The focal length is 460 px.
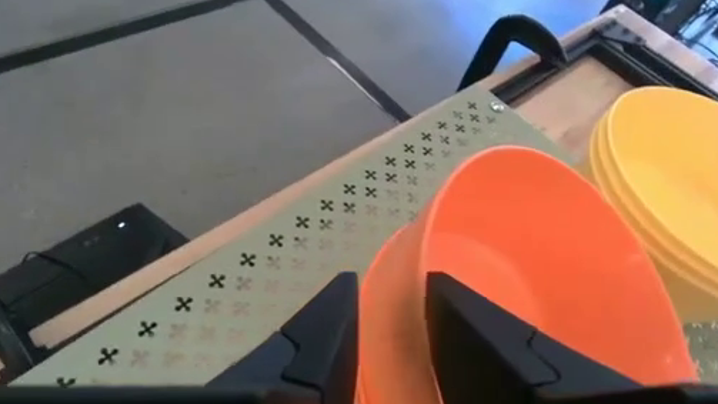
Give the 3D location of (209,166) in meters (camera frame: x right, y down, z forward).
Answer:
(-0.470, -0.111, 1.445)

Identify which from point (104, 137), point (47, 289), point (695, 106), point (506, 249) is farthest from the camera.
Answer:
point (104, 137)

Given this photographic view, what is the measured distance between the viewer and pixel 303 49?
6.182ft

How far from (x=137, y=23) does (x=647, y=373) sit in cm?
198.6

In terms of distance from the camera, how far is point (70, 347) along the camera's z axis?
166mm

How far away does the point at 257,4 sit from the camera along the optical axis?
1.989 meters

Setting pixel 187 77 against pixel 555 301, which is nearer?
pixel 555 301

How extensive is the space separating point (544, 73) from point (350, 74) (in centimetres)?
136.2

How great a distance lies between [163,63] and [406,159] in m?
1.650

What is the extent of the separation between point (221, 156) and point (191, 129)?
0.146m

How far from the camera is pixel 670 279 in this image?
7.39 inches

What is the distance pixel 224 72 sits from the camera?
170.6cm

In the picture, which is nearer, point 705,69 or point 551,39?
point 551,39

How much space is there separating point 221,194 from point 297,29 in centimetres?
91.0

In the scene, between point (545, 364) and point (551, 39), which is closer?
point (545, 364)

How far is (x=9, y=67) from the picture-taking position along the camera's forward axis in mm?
1489

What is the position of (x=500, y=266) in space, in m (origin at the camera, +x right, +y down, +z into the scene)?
(0.051, 0.023, 0.168)

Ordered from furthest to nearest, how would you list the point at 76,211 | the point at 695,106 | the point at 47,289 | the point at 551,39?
the point at 76,211 → the point at 551,39 → the point at 47,289 → the point at 695,106

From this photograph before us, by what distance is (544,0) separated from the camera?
2.593m

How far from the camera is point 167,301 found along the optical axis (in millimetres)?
184

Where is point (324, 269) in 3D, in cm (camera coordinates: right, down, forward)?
(-1.5, 3.0, 20.7)

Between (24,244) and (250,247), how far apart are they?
4.152 feet

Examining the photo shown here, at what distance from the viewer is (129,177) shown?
4.445 ft
